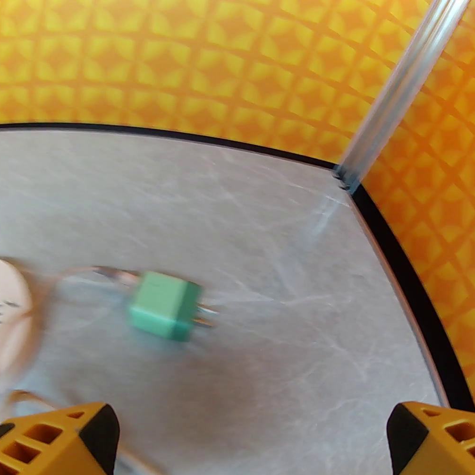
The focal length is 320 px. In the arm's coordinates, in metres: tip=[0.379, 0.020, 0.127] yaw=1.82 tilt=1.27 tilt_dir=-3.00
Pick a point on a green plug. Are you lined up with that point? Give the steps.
Green plug: pixel (164, 308)
Where the gripper would land if it went straight down: (184, 458)
Gap right in the picture ≈ -0.029 m
Gap up in the picture ≈ 0.093 m
Picture right, in the arm's axes = (cos(yaw), sin(yaw)) = (cos(1.82), sin(1.82)) = (-0.247, 0.969)
Picture up, in the arm's axes = (-sin(yaw), cos(yaw)) = (-0.969, -0.247)
Move = gap right · picture right + gap up · picture up = -0.029 · (-0.247, 0.969) + 0.093 · (-0.969, -0.247) = (-0.083, -0.051) m
Target = tip + move = (0.379, 0.020) + (-0.083, -0.051) = (0.296, -0.031) m
Length of the move = √((-0.083)² + (-0.051)²) = 0.097 m
Lined up (within 0.02 m)? 0.097 ≥ 0.02, so no
